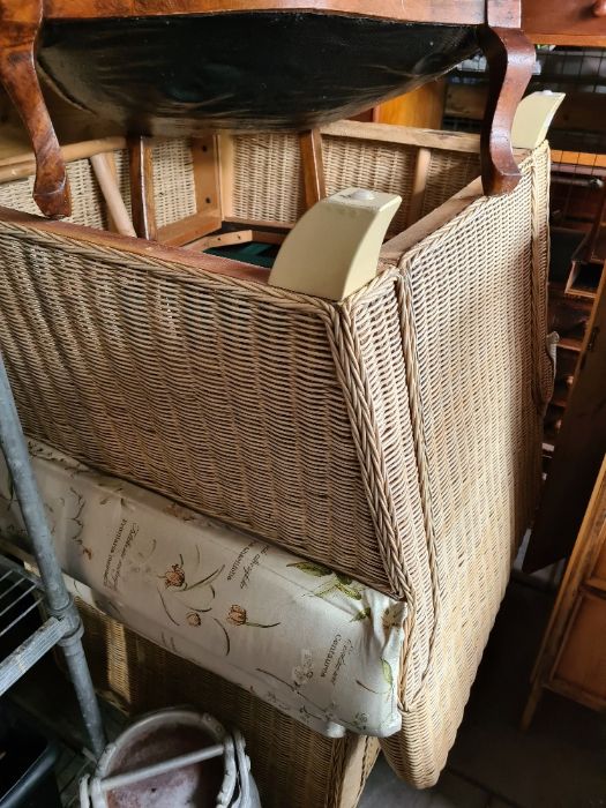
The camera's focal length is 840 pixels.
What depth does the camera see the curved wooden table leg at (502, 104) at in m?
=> Maybe 1.20 metres.
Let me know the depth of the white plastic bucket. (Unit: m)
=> 1.33 metres from the camera.
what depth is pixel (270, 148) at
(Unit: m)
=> Depth: 1.82 metres.
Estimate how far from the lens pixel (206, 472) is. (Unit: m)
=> I'd say 1.18 metres.
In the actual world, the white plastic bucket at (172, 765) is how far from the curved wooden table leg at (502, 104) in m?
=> Somewhere around 1.13 metres.
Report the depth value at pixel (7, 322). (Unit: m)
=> Roughly 1.21 metres from the viewpoint.
